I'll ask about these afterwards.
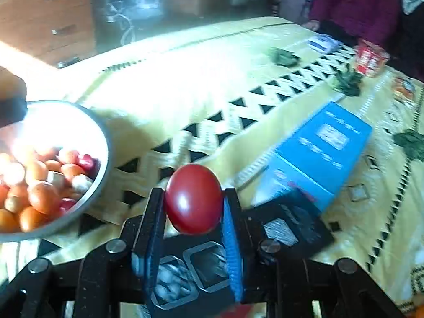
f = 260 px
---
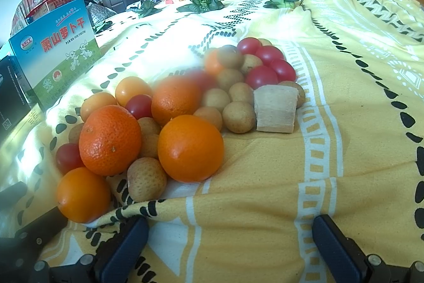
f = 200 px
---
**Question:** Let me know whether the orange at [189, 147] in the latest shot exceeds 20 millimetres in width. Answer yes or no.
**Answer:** Yes.

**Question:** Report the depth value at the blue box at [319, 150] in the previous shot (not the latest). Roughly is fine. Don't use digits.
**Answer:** Two hundred fifty-seven millimetres.

